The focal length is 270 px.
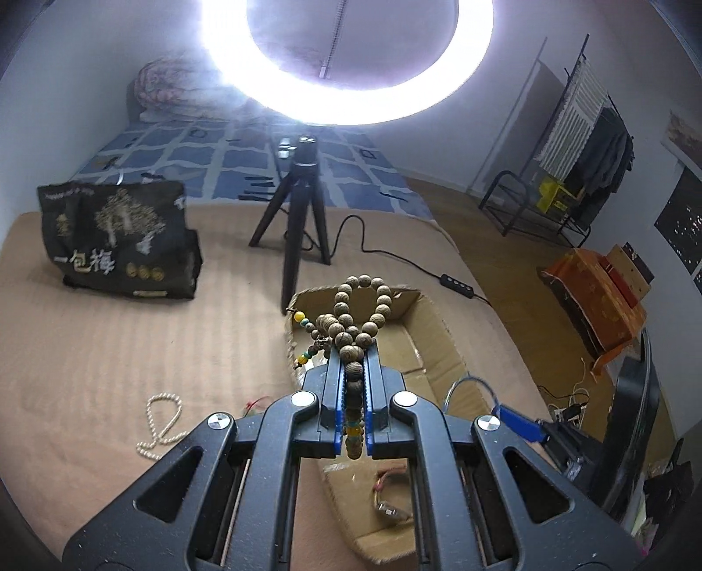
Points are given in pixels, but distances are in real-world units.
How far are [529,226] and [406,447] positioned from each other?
251.2cm

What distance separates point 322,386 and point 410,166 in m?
1.85

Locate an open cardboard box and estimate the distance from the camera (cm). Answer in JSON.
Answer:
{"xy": [431, 325], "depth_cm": 30.8}

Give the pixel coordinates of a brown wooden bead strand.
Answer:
(351, 325)

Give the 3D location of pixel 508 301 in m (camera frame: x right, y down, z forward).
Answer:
(0.721, 0.113, 1.093)

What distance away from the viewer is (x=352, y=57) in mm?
180

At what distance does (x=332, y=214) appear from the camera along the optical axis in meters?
0.50

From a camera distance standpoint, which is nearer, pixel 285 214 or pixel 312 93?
pixel 312 93

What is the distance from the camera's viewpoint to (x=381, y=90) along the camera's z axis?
202 millimetres

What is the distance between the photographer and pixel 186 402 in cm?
20.4

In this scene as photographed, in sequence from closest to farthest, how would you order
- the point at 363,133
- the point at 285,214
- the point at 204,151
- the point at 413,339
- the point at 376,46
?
the point at 376,46, the point at 413,339, the point at 285,214, the point at 204,151, the point at 363,133

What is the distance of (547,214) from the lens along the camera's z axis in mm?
1655

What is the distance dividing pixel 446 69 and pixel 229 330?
0.35m

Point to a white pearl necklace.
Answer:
(160,422)

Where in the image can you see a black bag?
(118, 246)

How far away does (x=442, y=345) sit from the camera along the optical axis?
29.2 cm

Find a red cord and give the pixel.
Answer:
(252, 403)

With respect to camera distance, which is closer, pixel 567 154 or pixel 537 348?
pixel 537 348

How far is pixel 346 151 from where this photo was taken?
846 mm

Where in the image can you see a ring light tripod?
(302, 220)

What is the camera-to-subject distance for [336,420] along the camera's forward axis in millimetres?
71

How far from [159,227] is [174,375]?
0.15 meters

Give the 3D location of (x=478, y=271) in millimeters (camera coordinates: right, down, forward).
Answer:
(594, -25, 1179)
